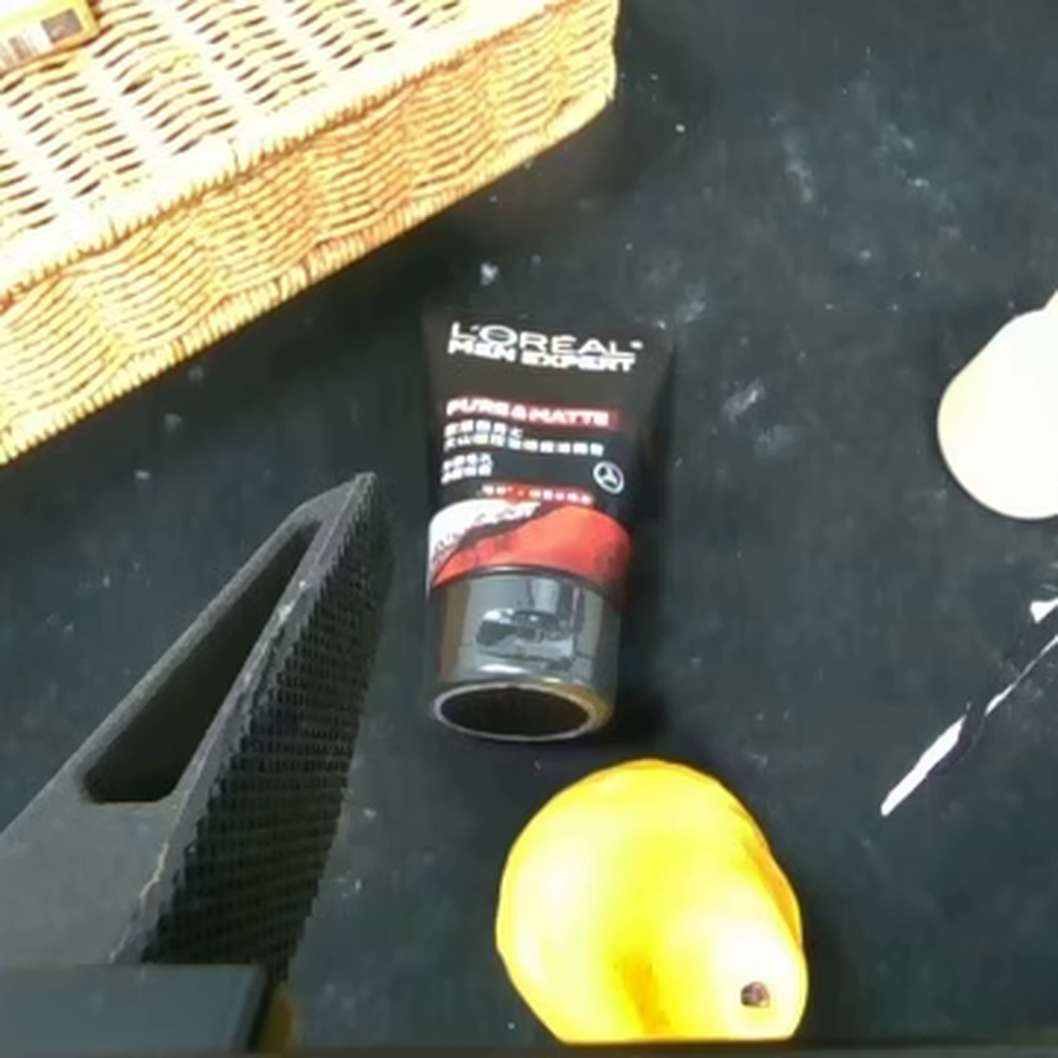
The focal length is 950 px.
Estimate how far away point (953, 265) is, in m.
0.328
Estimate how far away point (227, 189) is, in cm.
23.2
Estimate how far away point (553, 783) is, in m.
0.257
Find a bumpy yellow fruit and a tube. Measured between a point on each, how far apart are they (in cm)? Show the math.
Bumpy yellow fruit: at (653, 953), depth ≈ 18.6 cm
Tube: at (548, 395), depth ≈ 26.9 cm
Gap in the image plane ≈ 12.5 cm
Depth gap = 26.9 - 18.6 = 8.3 cm
Total distance = √(gap in the image plane² + depth gap²) = √(12.5² + 8.3²) = 15.0 cm
